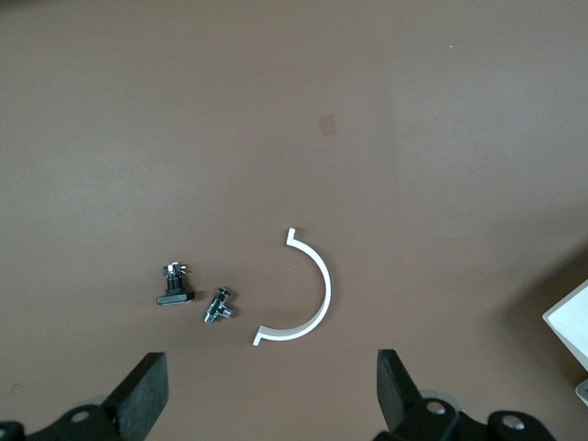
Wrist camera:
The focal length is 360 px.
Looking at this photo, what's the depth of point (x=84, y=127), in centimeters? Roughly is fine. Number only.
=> 56
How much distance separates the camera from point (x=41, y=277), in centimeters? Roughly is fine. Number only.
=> 59
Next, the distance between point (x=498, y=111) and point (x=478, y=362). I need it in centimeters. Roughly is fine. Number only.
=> 39
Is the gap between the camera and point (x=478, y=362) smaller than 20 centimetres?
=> no
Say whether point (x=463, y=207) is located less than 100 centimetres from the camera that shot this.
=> yes
